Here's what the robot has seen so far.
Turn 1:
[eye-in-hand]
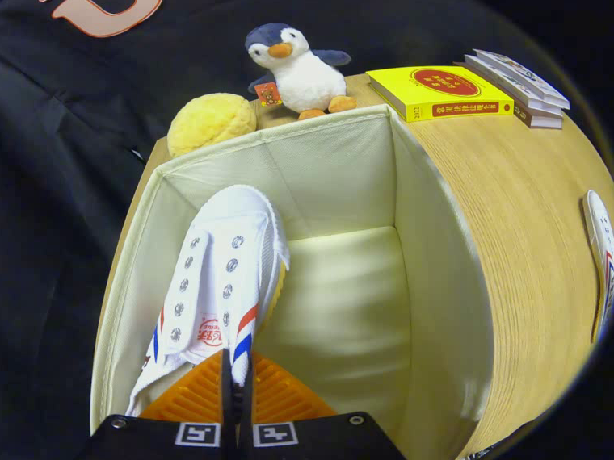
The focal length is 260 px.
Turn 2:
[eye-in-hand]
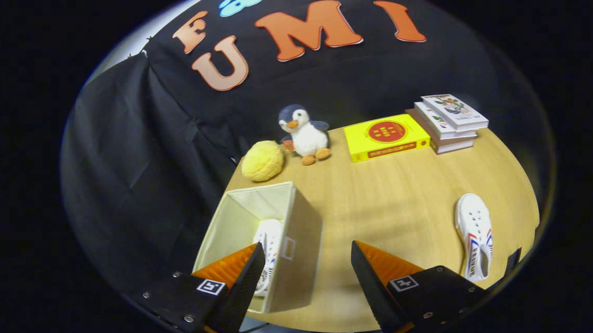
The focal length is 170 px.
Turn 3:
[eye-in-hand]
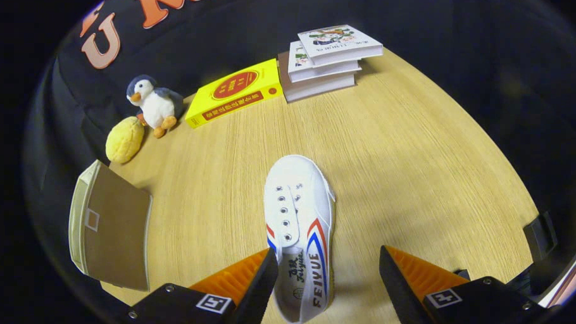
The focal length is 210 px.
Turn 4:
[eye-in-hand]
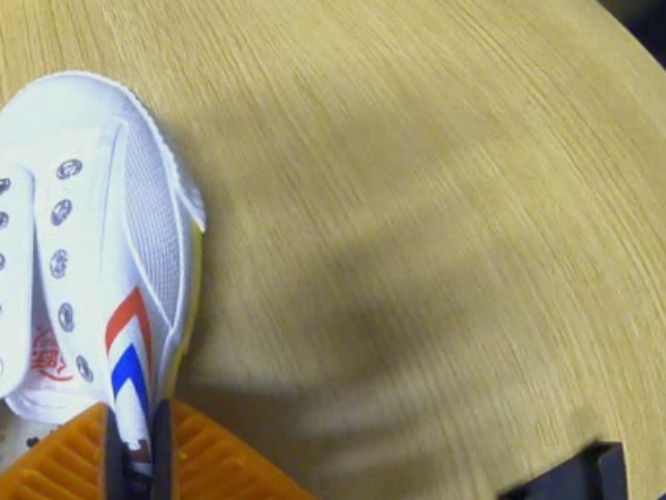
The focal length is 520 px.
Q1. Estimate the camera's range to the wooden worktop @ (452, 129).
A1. around 24.0cm

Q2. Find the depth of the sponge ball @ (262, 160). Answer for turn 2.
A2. around 56.8cm

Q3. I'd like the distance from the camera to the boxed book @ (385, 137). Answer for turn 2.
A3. around 48.9cm

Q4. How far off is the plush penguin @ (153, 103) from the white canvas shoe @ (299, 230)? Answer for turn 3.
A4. around 59.3cm

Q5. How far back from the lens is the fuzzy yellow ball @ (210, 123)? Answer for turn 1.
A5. around 35.3cm

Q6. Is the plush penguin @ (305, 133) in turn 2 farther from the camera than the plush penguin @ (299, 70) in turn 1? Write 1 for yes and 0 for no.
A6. 1

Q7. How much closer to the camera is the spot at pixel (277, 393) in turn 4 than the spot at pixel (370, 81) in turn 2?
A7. 39.8cm

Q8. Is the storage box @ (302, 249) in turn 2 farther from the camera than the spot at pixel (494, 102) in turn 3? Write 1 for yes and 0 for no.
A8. 0

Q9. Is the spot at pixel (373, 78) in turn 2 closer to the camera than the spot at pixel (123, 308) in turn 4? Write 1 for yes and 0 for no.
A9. 0

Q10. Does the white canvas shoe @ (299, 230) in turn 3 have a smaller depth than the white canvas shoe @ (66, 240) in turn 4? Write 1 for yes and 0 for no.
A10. 0

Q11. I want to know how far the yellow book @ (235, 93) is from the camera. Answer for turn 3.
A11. around 48.1cm

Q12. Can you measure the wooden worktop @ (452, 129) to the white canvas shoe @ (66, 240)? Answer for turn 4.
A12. around 18.2cm

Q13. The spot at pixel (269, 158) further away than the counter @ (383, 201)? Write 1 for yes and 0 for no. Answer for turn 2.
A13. 1

